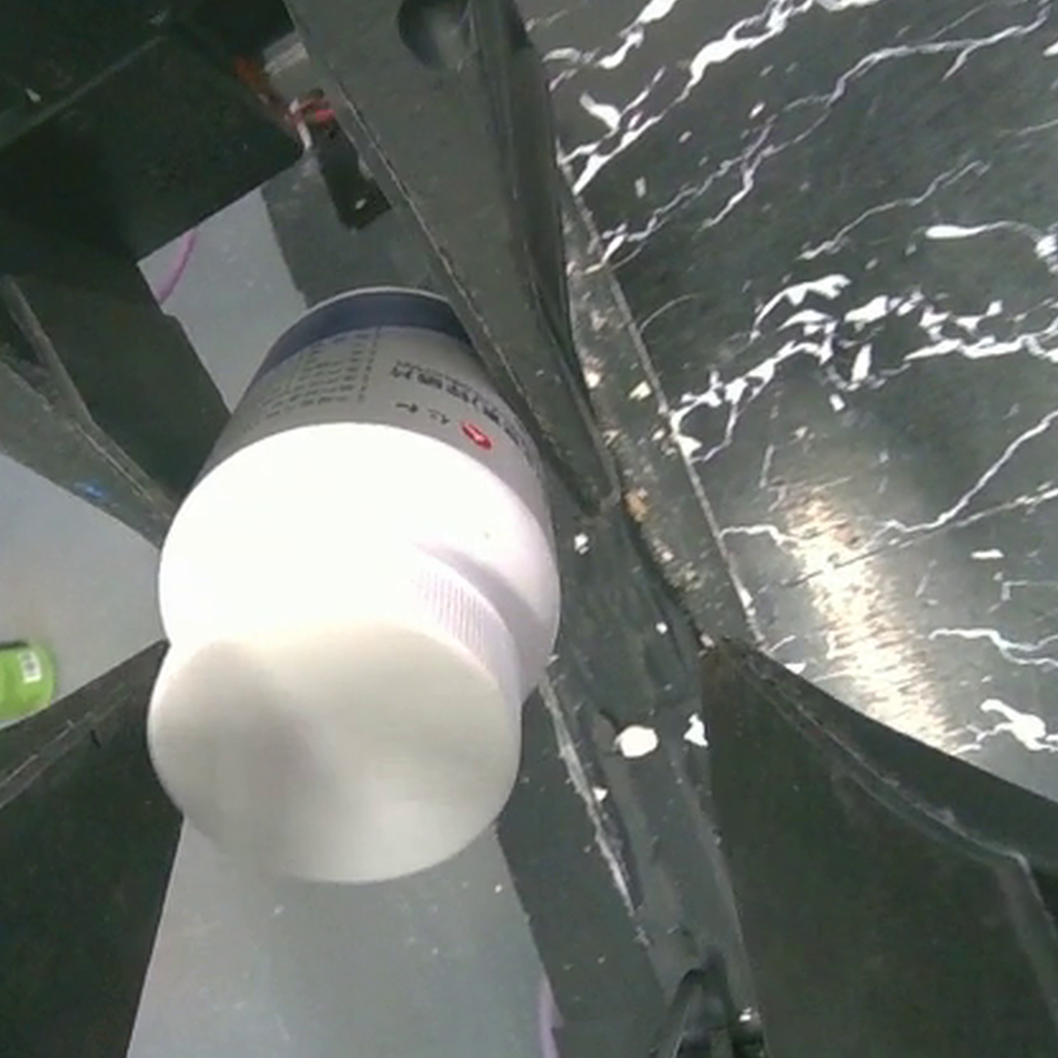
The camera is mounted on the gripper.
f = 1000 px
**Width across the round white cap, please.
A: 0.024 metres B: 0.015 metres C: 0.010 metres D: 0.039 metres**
D

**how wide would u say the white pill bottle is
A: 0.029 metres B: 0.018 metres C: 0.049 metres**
C

